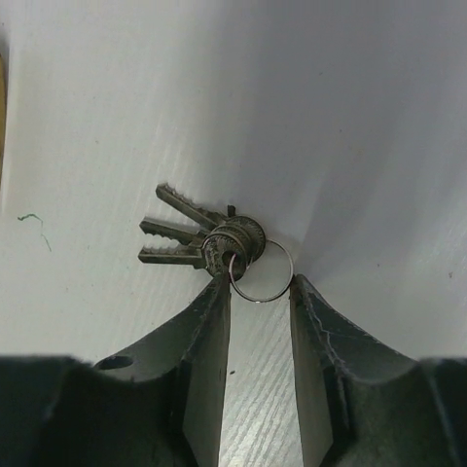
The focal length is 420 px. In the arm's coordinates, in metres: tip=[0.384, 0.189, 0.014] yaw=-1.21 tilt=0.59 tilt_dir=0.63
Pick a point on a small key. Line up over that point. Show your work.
Small key: pixel (230, 235)
Where the gripper would land: (262, 275)
Gap right in the image ~ -0.009 m
Gap up in the image ~ 0.017 m
Image right, in the arm's axes = (cos(yaw), sin(yaw)) = (cos(-1.21), sin(-1.21)) = (0.353, -0.936)
Image up, in the arm's axes = (-sin(yaw), cos(yaw)) = (0.936, 0.353)
Move = gap right * image right + gap up * image up = -0.009 * (0.353, -0.936) + 0.017 * (0.936, 0.353) = (0.013, 0.014) m
Goal = tip + move = (0.384, 0.189) + (0.013, 0.014) = (0.397, 0.203) m
Distance to move = sqrt(0.013**2 + 0.014**2) = 0.019 m
Lined up before the move (within 0.02 m)? 0.019 < 0.02, so yes
